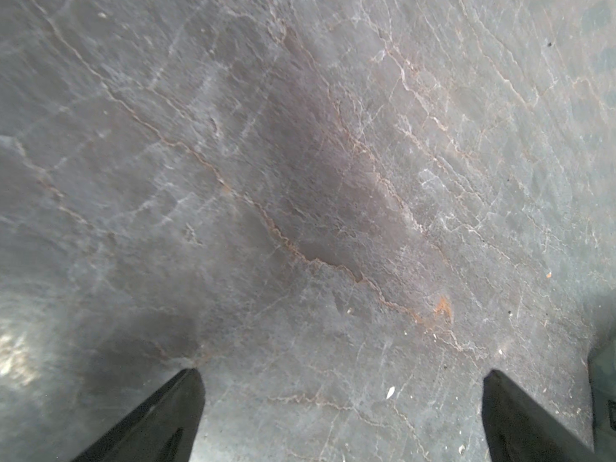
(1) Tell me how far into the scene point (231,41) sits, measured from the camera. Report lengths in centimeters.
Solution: 12.2 cm
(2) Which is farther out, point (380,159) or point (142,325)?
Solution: Point (380,159)
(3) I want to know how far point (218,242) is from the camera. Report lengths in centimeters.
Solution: 12.0 cm
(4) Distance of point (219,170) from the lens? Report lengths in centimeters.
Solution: 12.0 cm
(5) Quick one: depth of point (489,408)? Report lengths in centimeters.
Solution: 8.3 cm
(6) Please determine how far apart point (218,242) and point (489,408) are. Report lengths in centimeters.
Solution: 11.0 cm
